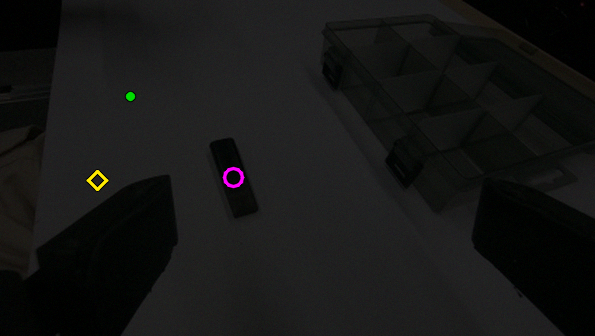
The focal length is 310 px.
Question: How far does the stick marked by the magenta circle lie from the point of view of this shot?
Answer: 20.2 centimetres.

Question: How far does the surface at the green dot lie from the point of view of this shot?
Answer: 25.5 centimetres.

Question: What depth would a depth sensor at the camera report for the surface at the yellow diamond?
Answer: 19.9 centimetres.

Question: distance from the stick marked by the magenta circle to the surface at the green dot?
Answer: 13.1 centimetres.

